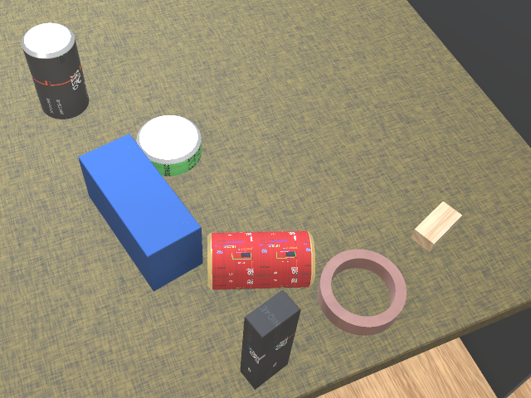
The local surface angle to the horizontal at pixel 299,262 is 36°.
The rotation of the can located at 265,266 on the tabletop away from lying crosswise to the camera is 4°.
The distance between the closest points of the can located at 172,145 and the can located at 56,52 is 10.0 cm.
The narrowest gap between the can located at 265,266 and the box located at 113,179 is 0.6 cm.
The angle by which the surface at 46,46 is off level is 0°.
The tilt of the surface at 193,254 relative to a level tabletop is 90°.
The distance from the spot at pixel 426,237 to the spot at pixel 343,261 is 11.4 cm.
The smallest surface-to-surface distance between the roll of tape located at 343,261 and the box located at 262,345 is 7.3 cm.
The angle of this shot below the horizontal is 55°.
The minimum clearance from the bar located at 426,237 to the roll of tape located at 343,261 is 6.1 cm.
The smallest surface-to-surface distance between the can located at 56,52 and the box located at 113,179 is 13.0 cm.
